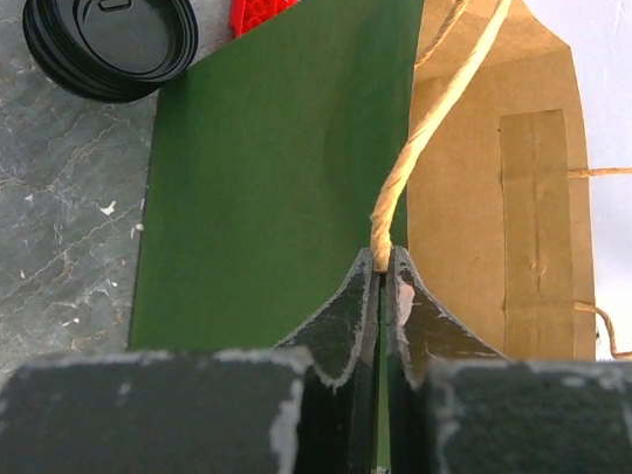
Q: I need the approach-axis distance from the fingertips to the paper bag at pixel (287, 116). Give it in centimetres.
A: 9.8 centimetres
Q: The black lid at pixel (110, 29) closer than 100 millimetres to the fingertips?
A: nope
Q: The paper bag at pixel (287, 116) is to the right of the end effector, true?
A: nope
